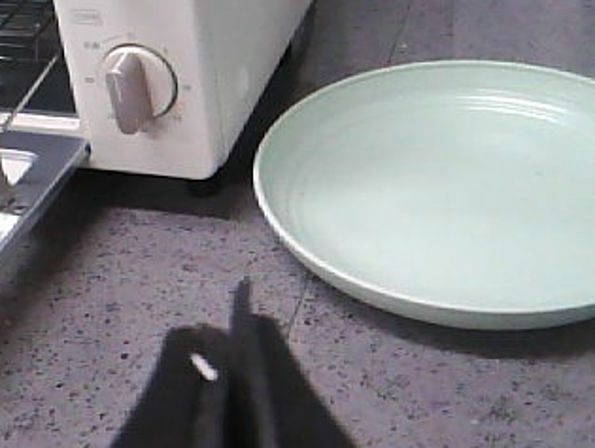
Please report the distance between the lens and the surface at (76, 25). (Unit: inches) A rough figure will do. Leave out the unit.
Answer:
15
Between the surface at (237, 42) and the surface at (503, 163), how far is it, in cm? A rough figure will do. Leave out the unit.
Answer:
14
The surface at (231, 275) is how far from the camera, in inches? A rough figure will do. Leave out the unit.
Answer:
16
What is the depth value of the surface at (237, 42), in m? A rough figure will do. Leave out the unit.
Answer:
0.43
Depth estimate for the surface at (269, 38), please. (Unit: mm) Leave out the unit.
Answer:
481
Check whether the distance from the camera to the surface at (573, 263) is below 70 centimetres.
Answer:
yep
